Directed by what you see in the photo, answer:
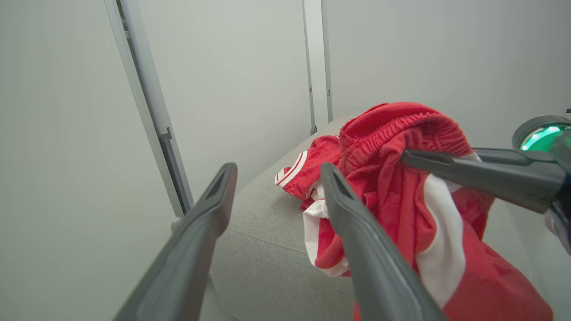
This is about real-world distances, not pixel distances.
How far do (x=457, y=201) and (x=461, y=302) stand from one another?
0.060m

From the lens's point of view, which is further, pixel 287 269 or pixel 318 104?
pixel 318 104

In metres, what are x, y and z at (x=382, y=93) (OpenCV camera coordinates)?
(0.498, -0.313, 1.119)

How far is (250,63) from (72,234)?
2.514 feet

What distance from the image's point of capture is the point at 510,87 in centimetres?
81.3

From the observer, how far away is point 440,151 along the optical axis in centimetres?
14.3

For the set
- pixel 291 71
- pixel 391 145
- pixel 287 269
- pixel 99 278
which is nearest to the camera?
pixel 391 145

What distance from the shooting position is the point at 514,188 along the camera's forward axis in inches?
4.46

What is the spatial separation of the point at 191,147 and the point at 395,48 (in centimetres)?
98.9

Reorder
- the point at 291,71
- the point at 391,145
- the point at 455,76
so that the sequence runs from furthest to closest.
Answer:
the point at 291,71 → the point at 455,76 → the point at 391,145

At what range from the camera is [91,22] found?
43.3 centimetres

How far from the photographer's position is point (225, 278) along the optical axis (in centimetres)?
43.3

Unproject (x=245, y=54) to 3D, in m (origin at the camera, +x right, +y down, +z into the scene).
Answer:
(-0.161, -0.396, 0.856)

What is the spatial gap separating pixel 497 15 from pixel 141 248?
140.2cm

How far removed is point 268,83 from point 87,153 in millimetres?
737

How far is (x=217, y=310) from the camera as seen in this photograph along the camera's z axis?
23.92 inches

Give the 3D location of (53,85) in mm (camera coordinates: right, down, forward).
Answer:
(-444, -131, 388)

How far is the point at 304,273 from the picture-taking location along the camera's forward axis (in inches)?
12.89

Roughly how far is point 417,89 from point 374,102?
0.206 metres

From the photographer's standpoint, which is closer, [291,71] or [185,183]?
[185,183]

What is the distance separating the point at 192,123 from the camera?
674 millimetres

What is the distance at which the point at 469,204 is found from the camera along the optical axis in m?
0.139

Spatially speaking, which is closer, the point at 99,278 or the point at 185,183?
the point at 99,278
